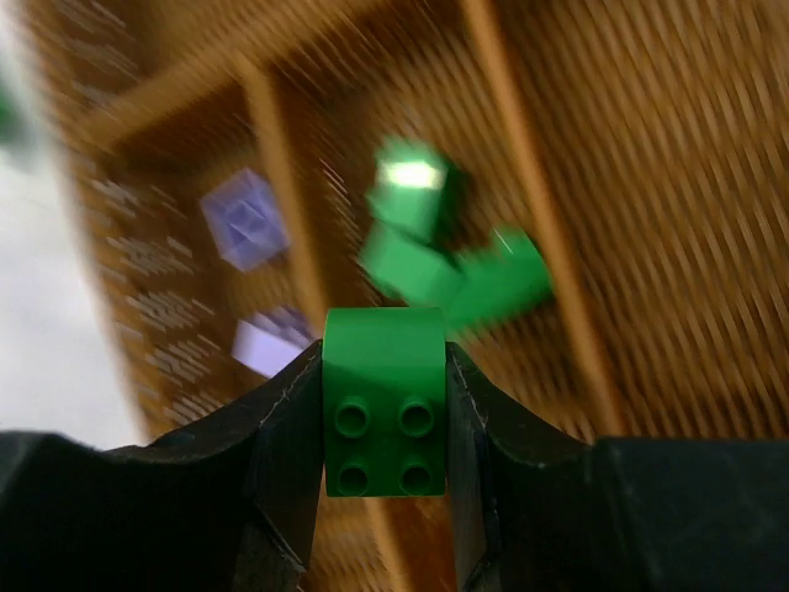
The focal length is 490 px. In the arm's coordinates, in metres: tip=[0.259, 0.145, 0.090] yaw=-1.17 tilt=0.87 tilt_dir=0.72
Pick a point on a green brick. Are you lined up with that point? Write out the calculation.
Green brick: at (385, 354)
Spot straight below the gripper: (386, 353)
Error right in the image ≈ 0.008 m
Error up in the image ≈ 0.004 m
Image right, in the arm's axes = (cos(yaw), sin(yaw)) = (cos(-1.17), sin(-1.17)) = (0.390, -0.921)
Image up, in the arm's axes = (-sin(yaw), cos(yaw)) = (0.921, 0.390)
Move = error right * image right + error up * image up = 0.008 * (0.390, -0.921) + 0.004 * (0.921, 0.390) = (0.007, -0.006) m
Goal = tip + move = (0.259, 0.145) + (0.007, -0.006) = (0.266, 0.139) m
Length of the move = sqrt(0.007^2 + (-0.006)^2) = 0.009 m
Lined up (within 0.02 m)? 0.009 < 0.02, so yes
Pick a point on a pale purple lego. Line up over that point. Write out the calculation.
Pale purple lego: at (269, 339)
Spot straight below the gripper: (386, 353)
Error right in the image ≈ -0.071 m
Error up in the image ≈ -0.006 m, after correcting for the viewing angle (in raw pixels, the point is above the landing spot)
Image right, in the arm's axes = (cos(yaw), sin(yaw)) = (cos(-1.17), sin(-1.17)) = (0.390, -0.921)
Image up, in the arm's axes = (-sin(yaw), cos(yaw)) = (0.921, 0.390)
Move = error right * image right + error up * image up = -0.071 * (0.390, -0.921) + (-0.006) * (0.921, 0.390) = (-0.033, 0.063) m
Goal = tip + move = (0.259, 0.145) + (-0.033, 0.063) = (0.226, 0.208) m
Length of the move = sqrt((-0.033)^2 + 0.063^2) = 0.071 m
Already lined up (within 0.02 m)? 0.071 >= 0.02, so no
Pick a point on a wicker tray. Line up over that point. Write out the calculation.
Wicker tray: at (642, 160)
Spot straight below the gripper: (386, 353)
Error right in the image ≈ 0.076 m
Error up in the image ≈ 0.068 m
Image right, in the arm's axes = (cos(yaw), sin(yaw)) = (cos(-1.17), sin(-1.17)) = (0.390, -0.921)
Image up, in the arm's axes = (-sin(yaw), cos(yaw)) = (0.921, 0.390)
Move = error right * image right + error up * image up = 0.076 * (0.390, -0.921) + 0.068 * (0.921, 0.390) = (0.092, -0.043) m
Goal = tip + move = (0.259, 0.145) + (0.092, -0.043) = (0.351, 0.102) m
Length of the move = sqrt(0.092^2 + (-0.043)^2) = 0.102 m
Already lined up (within 0.02 m)? 0.102 >= 0.02, so no
